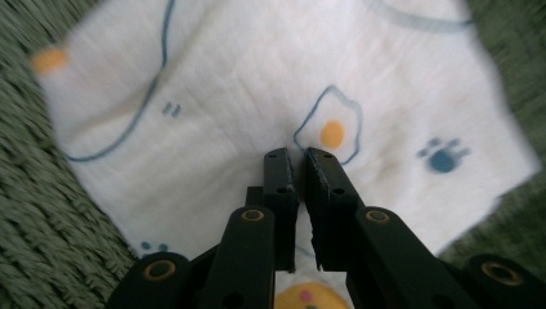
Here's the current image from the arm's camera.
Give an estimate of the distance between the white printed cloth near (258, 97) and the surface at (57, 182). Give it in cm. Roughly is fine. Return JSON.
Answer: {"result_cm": 8}
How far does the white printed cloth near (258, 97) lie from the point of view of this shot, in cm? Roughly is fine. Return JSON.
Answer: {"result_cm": 11}
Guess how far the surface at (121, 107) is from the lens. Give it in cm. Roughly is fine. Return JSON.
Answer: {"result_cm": 11}
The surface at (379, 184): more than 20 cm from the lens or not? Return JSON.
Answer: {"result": false}
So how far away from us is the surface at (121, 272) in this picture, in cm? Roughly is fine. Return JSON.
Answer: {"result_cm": 12}
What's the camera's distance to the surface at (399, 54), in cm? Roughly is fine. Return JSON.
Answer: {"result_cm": 11}
